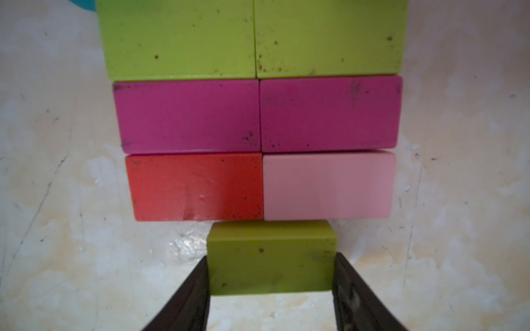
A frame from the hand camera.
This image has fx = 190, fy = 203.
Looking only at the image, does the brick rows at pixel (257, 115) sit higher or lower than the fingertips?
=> higher
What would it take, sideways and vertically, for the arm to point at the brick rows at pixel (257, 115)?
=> 0.2 inches left, 2.7 inches up
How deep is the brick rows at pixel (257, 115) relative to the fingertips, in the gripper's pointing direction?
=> about 0.6 inches
